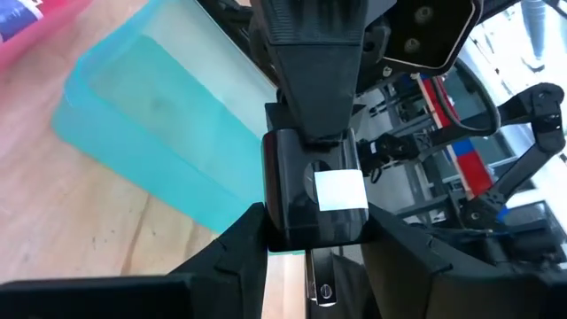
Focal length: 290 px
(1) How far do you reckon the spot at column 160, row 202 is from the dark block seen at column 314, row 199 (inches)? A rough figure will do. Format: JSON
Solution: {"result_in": 8}
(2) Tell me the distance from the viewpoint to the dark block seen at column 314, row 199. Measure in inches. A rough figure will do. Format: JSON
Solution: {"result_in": 3}
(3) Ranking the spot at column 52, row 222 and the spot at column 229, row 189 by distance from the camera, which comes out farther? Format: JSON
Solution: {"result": "spot at column 229, row 189"}
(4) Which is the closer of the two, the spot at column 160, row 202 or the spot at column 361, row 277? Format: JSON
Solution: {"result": "spot at column 160, row 202"}
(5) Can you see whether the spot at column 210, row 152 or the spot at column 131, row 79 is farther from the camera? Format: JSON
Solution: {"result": "spot at column 210, row 152"}
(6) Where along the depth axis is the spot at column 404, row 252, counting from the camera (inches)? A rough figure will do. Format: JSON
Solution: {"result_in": 3}
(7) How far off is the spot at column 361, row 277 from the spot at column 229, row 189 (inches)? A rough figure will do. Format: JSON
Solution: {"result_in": 24}
